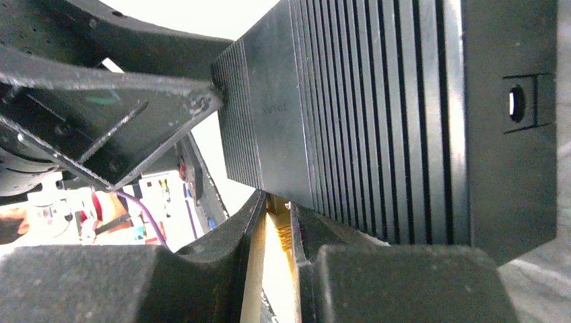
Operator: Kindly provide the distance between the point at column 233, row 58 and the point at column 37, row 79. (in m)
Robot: Roughly 0.085 metres.
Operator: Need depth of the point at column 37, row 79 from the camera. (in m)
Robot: Around 0.125 metres.
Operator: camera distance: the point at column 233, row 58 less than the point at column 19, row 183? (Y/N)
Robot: Y
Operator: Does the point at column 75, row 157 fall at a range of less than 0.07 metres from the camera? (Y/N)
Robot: N
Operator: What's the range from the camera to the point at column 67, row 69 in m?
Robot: 0.129 metres or so.
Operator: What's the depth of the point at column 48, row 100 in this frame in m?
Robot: Around 0.142 metres.
